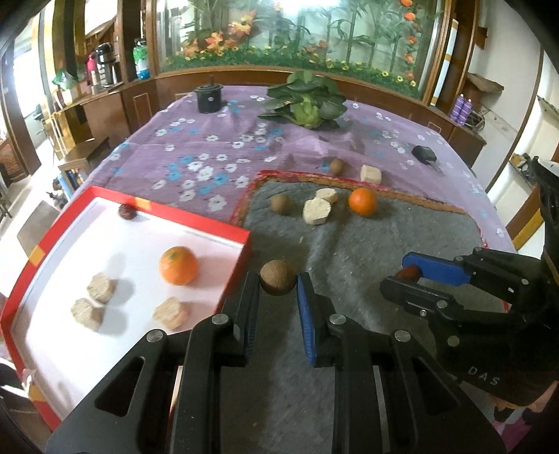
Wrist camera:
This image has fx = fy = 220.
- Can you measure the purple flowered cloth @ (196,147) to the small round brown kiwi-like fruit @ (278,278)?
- approximately 31 cm
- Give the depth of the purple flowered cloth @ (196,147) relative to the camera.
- approximately 34 cm
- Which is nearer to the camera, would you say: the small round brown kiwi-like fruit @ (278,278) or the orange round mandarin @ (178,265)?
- the small round brown kiwi-like fruit
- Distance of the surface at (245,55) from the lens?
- approximately 98 cm
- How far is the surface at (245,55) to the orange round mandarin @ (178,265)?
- approximately 136 cm
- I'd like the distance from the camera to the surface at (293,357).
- approximately 15 cm
